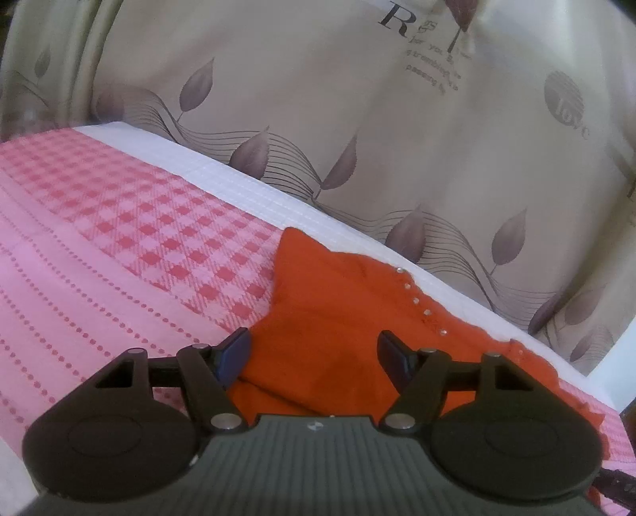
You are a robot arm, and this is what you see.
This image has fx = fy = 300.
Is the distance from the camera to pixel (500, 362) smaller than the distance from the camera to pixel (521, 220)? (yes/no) Yes
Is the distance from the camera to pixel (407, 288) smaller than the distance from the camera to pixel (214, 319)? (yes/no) No
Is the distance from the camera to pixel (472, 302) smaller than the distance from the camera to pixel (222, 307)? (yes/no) No
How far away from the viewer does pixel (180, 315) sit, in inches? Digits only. 6.3
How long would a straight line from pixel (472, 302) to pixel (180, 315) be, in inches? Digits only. 14.5
